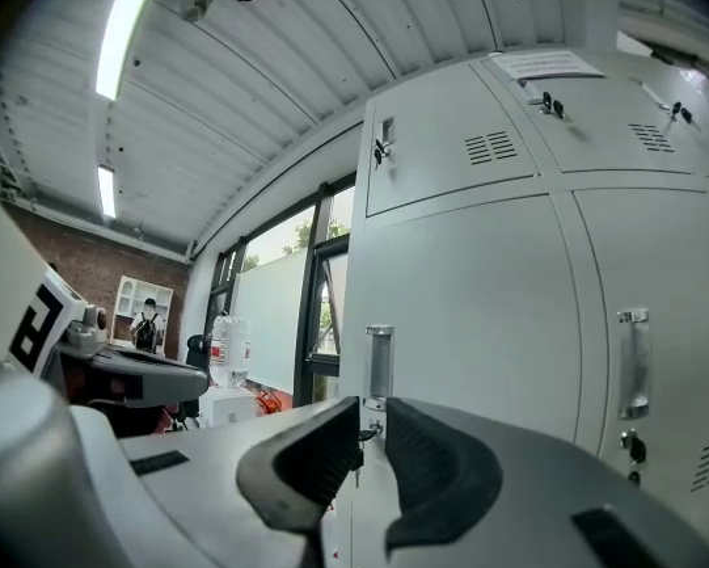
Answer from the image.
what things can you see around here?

lockers, keys, windows, ceiling lights, a person, gripper jaws

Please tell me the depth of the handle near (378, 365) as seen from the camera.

About 23.0 cm

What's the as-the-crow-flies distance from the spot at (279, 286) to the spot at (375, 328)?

About 175.2 cm

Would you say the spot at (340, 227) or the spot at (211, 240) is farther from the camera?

The spot at (211, 240)

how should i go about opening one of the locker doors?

turn the key gently in its lock, then pull the door open by its handle.

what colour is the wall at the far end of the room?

the far wall is brown.

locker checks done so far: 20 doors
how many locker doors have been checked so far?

20 doors have been checked so far.

